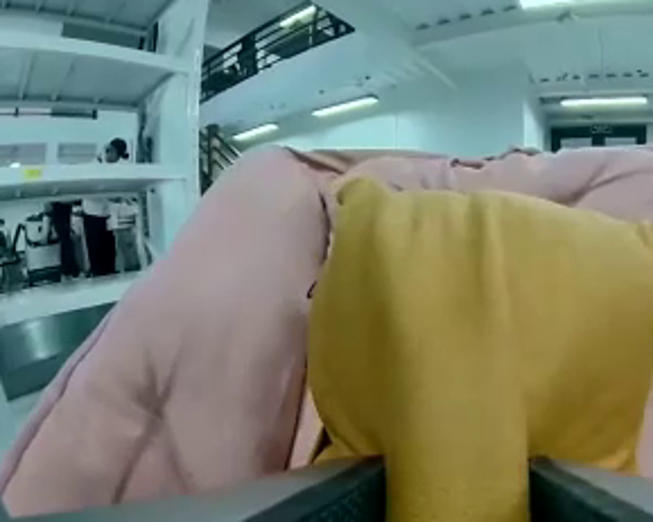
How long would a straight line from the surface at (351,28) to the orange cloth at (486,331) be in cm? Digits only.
489.1
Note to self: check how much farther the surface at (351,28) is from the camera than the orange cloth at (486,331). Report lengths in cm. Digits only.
390.8
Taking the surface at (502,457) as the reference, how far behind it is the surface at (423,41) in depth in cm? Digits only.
326.1
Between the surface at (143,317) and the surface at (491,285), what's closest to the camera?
surface at (491,285)
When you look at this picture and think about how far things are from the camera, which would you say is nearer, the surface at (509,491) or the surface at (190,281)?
surface at (509,491)
